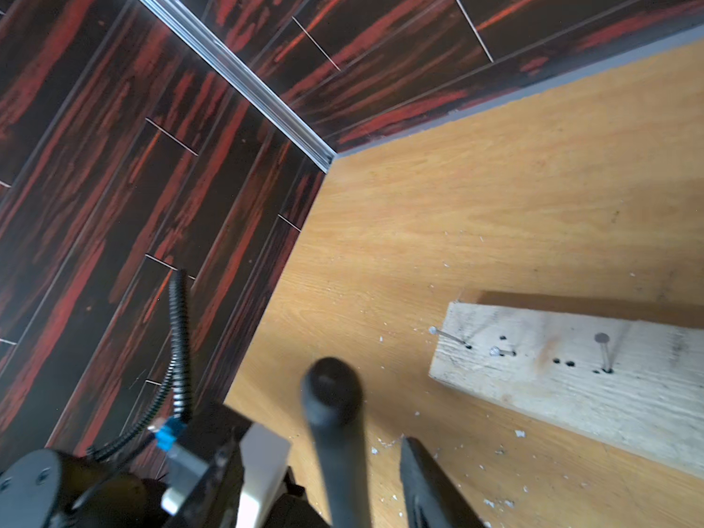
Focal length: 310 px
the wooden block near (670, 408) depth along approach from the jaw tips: 0.08 meters.
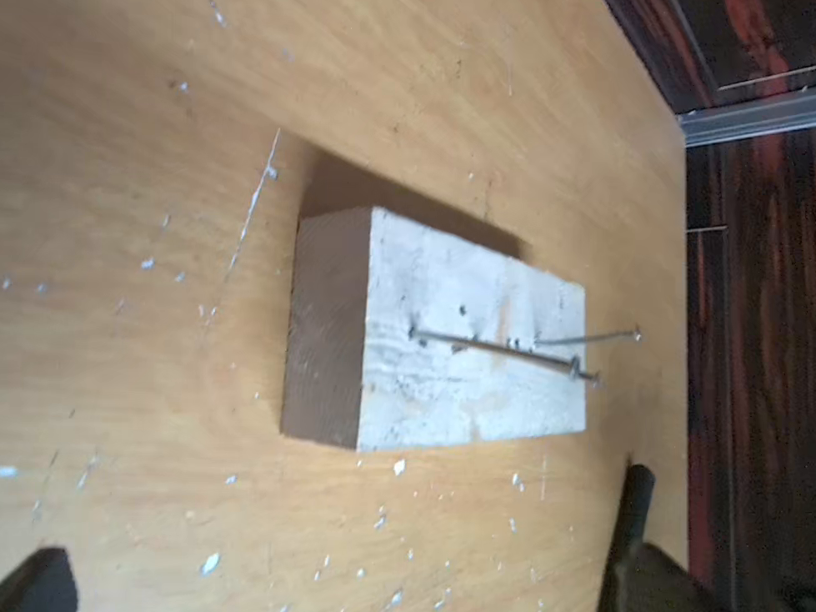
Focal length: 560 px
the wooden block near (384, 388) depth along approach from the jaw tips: 0.09 meters.
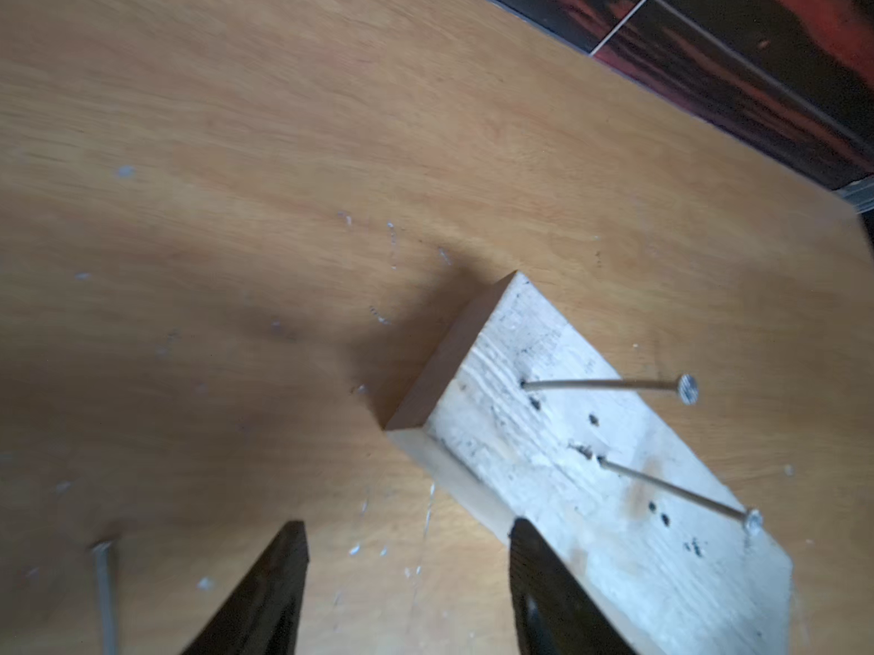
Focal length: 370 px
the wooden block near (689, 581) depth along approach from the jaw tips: 0.03 meters.
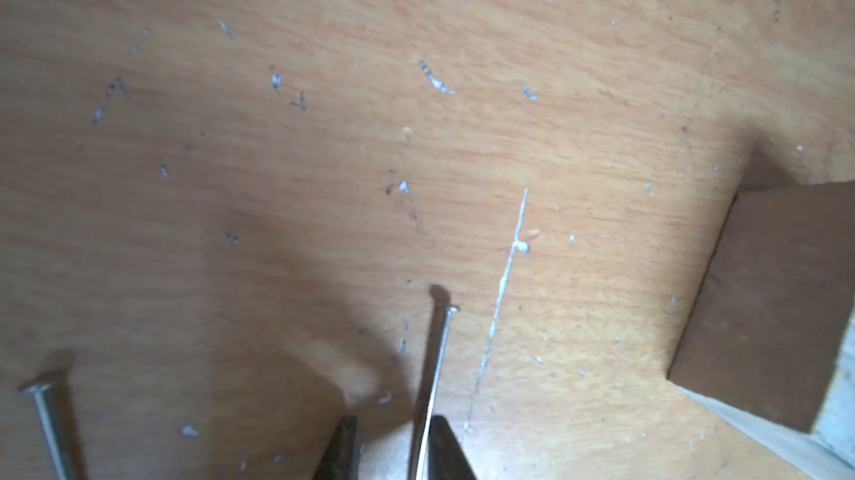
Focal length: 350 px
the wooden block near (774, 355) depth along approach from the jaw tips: 0.02 meters.
